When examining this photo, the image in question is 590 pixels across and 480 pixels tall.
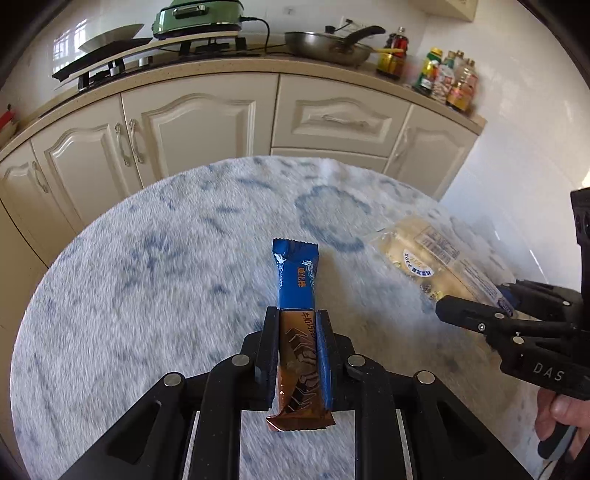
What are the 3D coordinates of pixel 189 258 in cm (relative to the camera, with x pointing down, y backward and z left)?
(-0.1, -11.2, 5.5)

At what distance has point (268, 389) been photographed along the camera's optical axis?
67 millimetres

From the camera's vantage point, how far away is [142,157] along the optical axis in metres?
0.410

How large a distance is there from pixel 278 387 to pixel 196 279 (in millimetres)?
64

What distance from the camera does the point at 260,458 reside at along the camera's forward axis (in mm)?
65

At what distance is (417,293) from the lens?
12.3 centimetres

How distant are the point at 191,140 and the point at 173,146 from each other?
0.149 feet

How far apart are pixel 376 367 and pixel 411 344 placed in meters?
0.047

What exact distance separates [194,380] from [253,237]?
0.269 feet

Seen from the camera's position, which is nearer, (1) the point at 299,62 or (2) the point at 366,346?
(2) the point at 366,346

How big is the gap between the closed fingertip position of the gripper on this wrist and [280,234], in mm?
50

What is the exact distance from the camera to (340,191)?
168 millimetres

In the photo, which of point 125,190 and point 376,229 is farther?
point 125,190

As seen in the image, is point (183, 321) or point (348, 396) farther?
point (183, 321)

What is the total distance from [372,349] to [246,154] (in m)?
0.516

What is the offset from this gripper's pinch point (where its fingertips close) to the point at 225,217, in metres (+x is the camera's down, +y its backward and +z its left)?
(-0.060, -0.003, 0.042)

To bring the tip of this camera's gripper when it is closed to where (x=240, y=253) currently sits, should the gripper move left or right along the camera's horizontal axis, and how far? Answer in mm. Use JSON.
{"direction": "left", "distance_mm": 29}

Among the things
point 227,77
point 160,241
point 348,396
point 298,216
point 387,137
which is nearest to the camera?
point 348,396

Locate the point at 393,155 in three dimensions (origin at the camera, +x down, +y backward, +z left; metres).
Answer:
(-0.311, -0.601, -0.291)

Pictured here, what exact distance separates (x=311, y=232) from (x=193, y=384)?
0.336 ft

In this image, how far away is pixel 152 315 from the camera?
91 millimetres

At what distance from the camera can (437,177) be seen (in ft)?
2.370

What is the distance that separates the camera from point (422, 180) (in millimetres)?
715

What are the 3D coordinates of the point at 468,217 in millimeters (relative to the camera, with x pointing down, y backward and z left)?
(-170, -740, -699)

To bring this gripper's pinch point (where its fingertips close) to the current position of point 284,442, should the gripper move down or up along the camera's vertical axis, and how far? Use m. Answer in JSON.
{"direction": "down", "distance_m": 0.038}

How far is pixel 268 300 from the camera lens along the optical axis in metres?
0.108

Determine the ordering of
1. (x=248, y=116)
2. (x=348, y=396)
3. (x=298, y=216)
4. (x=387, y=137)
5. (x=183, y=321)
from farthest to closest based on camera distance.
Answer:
(x=387, y=137)
(x=248, y=116)
(x=298, y=216)
(x=183, y=321)
(x=348, y=396)
